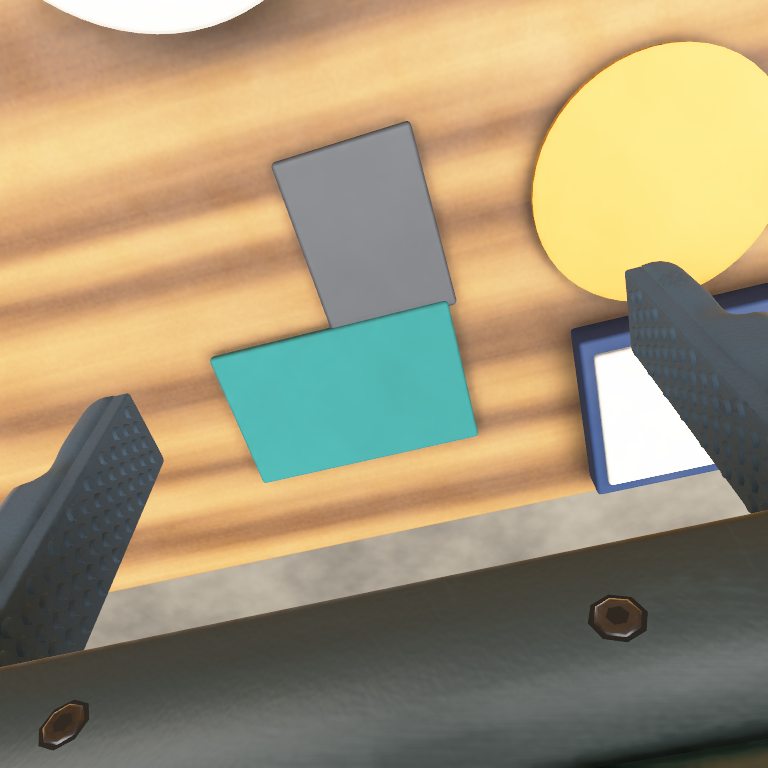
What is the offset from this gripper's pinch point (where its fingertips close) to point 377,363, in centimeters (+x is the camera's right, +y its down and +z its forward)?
(-0.2, -0.7, 18.3)

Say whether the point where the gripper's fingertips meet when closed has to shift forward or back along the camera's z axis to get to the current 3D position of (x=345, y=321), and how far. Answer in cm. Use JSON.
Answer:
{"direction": "forward", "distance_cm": 17.4}

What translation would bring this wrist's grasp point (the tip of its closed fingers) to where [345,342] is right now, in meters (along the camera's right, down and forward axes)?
(-0.017, -0.017, 0.177)

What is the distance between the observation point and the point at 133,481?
0.475 feet

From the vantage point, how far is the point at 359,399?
1.136 ft

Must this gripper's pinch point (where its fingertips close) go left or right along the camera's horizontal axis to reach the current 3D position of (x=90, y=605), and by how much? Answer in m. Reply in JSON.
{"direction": "left", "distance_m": 0.051}

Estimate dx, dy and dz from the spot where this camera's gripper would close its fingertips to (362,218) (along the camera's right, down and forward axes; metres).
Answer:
(-0.008, -0.070, 0.149)

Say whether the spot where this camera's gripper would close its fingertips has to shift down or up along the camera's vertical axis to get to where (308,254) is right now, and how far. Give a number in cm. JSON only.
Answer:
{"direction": "up", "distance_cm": 5.6}

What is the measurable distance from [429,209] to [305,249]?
58 mm

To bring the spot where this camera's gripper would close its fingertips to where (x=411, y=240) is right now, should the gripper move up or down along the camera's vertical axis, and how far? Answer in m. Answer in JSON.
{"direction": "up", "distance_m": 0.062}

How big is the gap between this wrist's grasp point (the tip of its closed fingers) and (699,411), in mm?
66

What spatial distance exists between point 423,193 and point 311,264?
60 mm

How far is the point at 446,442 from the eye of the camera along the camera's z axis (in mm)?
361

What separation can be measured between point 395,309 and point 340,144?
79mm

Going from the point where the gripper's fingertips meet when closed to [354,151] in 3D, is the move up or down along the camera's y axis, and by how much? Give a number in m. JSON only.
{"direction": "up", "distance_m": 0.095}

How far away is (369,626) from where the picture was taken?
6.3cm

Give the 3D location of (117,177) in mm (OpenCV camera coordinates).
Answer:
(-116, -90, 296)

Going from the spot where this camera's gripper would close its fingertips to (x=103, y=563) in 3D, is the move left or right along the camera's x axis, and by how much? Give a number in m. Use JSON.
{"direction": "left", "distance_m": 0.051}

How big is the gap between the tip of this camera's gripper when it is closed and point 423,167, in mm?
171

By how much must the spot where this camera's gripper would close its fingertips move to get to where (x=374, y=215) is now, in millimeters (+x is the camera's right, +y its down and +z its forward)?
(-3, -72, 148)
